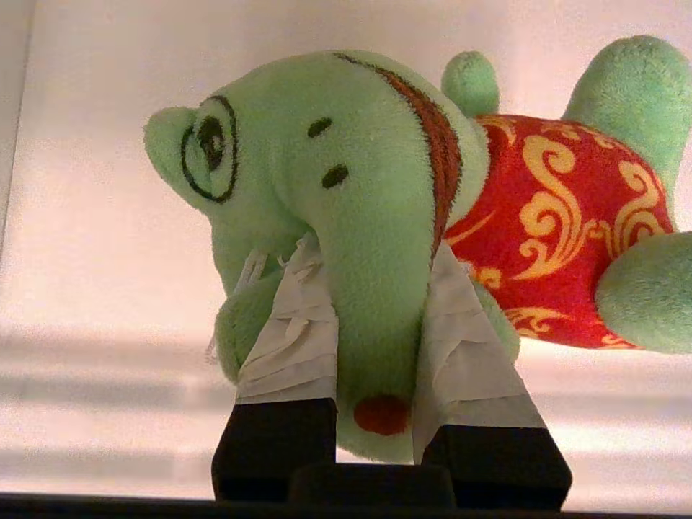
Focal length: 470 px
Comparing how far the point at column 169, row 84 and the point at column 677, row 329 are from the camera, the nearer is the point at column 677, row 329.
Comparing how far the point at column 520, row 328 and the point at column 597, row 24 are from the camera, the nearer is the point at column 520, row 328.
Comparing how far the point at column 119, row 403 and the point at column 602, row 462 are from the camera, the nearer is the point at column 119, row 403.
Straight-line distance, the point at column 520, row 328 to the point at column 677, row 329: 4 centimeters.
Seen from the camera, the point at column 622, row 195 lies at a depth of 14 centimeters.
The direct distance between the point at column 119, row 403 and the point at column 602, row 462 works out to 31 centimeters.
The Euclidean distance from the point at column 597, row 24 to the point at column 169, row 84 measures 29 centimeters.
